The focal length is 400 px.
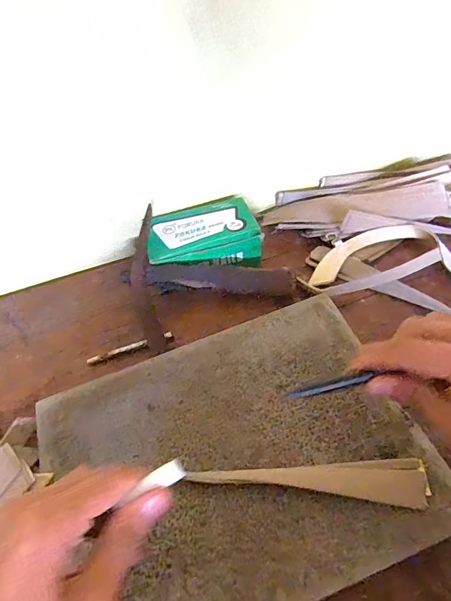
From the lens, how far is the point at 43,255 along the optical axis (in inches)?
29.68

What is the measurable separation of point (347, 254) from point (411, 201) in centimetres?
10.0

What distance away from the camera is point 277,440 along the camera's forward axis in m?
0.323

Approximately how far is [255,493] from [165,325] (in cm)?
17.5

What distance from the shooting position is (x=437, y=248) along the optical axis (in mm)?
413

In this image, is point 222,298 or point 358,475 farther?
point 222,298

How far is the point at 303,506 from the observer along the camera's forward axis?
288 millimetres

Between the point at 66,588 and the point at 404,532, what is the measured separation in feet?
0.735

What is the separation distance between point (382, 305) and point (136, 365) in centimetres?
25.5

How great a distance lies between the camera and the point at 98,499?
0.201m

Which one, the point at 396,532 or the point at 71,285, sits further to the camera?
the point at 71,285

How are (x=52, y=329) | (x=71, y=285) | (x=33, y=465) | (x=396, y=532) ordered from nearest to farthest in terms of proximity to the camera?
(x=396, y=532) < (x=33, y=465) < (x=52, y=329) < (x=71, y=285)

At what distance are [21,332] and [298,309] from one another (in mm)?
292

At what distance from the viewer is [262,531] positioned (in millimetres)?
282

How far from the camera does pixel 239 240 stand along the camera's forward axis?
41.9 centimetres

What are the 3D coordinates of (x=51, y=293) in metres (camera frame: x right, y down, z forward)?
(-0.201, -0.009, 0.457)

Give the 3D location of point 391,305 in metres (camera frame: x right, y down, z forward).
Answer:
(0.172, 0.005, 0.412)

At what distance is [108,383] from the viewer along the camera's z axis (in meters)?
0.362

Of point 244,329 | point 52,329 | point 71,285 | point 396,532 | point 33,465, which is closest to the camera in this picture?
point 396,532

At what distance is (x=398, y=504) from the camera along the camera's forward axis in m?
0.284

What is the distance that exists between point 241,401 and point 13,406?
0.686ft

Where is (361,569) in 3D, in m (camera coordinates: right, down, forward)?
(0.092, 0.182, 0.269)

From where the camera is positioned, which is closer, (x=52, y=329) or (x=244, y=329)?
(x=244, y=329)
